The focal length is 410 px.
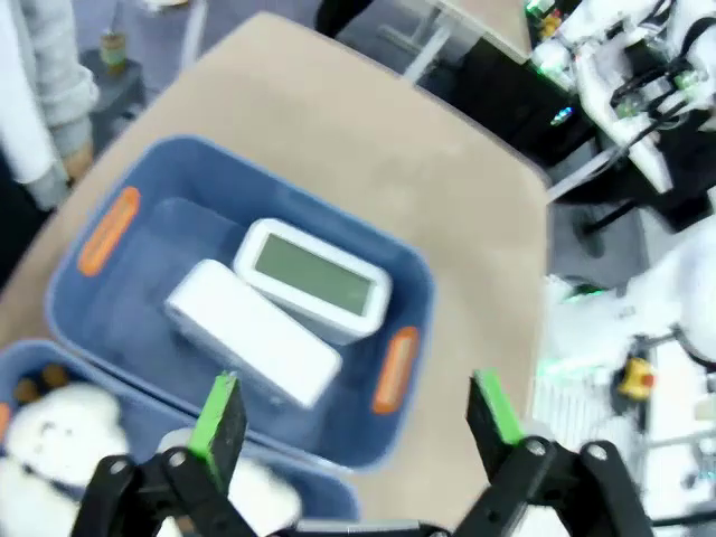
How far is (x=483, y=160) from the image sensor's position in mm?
633

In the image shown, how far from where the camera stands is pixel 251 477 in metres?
0.258

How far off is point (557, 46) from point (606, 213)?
5.238 feet

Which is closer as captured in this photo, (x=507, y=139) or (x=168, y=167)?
(x=168, y=167)

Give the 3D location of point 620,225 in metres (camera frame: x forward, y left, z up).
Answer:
(2.648, -2.015, 0.377)

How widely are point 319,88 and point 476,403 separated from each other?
0.521 m

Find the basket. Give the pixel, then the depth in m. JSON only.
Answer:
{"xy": [135, 291], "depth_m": 0.322}

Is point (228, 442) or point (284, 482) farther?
point (284, 482)

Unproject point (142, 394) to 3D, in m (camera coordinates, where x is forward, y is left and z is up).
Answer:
(0.220, 0.133, -0.074)

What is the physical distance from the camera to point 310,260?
1.157 ft

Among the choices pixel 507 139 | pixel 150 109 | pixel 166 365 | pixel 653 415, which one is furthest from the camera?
pixel 507 139

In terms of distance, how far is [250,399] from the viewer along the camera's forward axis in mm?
331

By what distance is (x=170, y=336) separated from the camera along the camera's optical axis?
12.68 inches

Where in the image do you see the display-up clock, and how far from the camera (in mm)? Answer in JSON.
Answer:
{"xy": [314, 274], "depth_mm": 349}

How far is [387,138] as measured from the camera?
0.553 metres

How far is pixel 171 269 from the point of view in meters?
0.345

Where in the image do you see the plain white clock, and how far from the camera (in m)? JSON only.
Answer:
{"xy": [252, 329], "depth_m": 0.280}

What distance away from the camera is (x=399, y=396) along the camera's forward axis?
1.023 feet

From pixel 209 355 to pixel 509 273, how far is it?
41.6 centimetres

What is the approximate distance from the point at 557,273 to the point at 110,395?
7.092 feet
